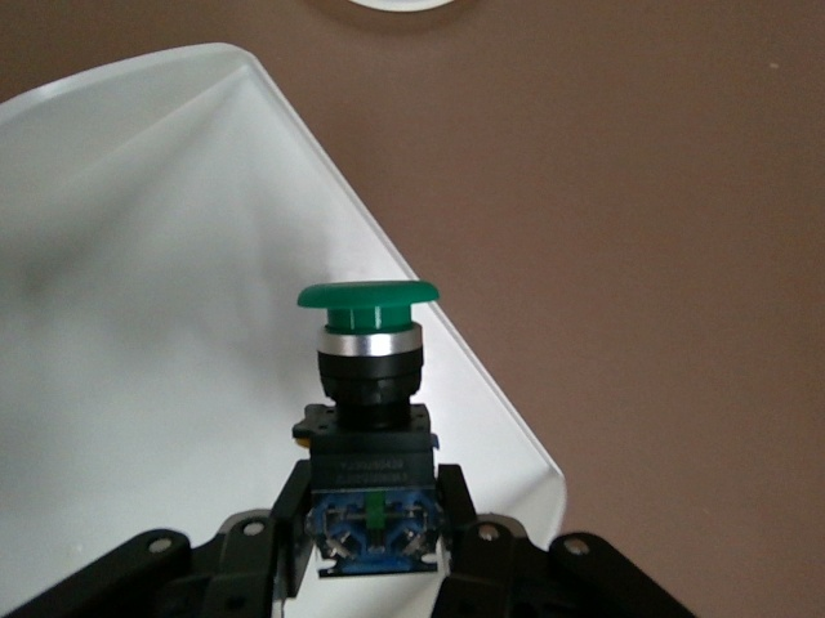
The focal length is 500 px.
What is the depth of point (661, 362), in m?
0.350
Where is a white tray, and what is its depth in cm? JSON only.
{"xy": [173, 202], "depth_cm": 22.2}
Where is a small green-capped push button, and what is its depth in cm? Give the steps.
Pixel: (362, 308)
Opposite edges: (367, 281), (370, 332)
Apparent size = sqrt((370 - 367)^2 + (332 - 281)^2) = 51 px
True size ≈ 1.4 cm
Depth = focal length * true size / apparent size = 500 * 1.4 / 51 = 13.7 cm
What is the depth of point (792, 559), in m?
0.378
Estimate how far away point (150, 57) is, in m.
0.185
